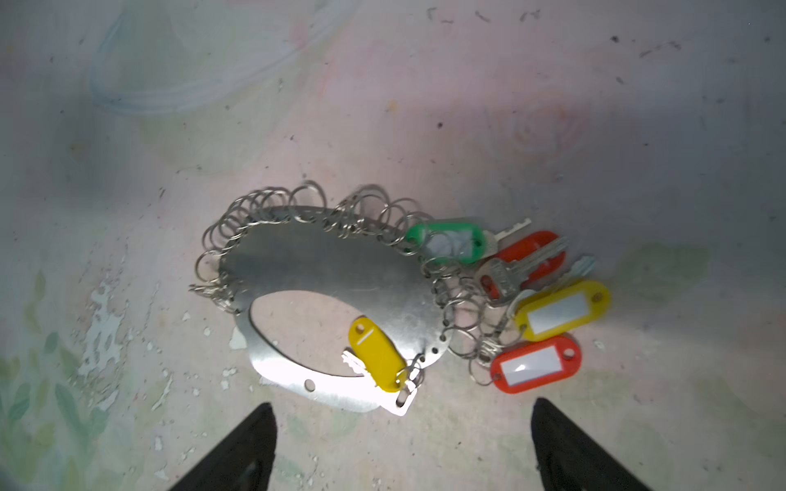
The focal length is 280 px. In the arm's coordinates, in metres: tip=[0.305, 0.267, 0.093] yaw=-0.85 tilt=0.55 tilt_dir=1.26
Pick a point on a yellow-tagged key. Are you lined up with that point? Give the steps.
Yellow-tagged key: pixel (372, 346)
Spot straight below the gripper: (435, 343)
Gap right in the image ≈ -0.041 m
Gap up in the image ≈ -0.005 m
Image right, in the arm's axes = (cos(yaw), sin(yaw)) = (cos(-0.85), sin(-0.85)) = (0.660, -0.751)
Image up, in the arm's axes = (-sin(yaw), cos(yaw)) = (0.751, 0.660)
Move = gap right * image right + gap up * image up = -0.041 * (0.660, -0.751) + (-0.005) * (0.751, 0.660) = (-0.031, 0.027) m
Goal = tip + move = (0.305, 0.267) + (-0.031, 0.027) = (0.274, 0.294) m
Distance to move = sqrt((-0.031)^2 + 0.027^2) = 0.041 m
Lined up (within 0.02 m)? 0.041 >= 0.02, so no
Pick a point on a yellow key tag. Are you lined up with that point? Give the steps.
Yellow key tag: pixel (563, 311)
Spot straight below the gripper: (435, 343)
Gap right in the image ≈ 0.069 m
Gap up in the image ≈ 0.022 m
Image right, in the arm's axes = (cos(yaw), sin(yaw)) = (cos(-0.85), sin(-0.85)) = (0.660, -0.751)
Image up, in the arm's axes = (-sin(yaw), cos(yaw)) = (0.751, 0.660)
Move = gap right * image right + gap up * image up = 0.069 * (0.660, -0.751) + 0.022 * (0.751, 0.660) = (0.062, -0.037) m
Goal = tip + move = (0.305, 0.267) + (0.062, -0.037) = (0.367, 0.230) m
Distance to move = sqrt(0.062^2 + (-0.037)^2) = 0.072 m
Lined up (within 0.02 m)? 0.072 >= 0.02, so no
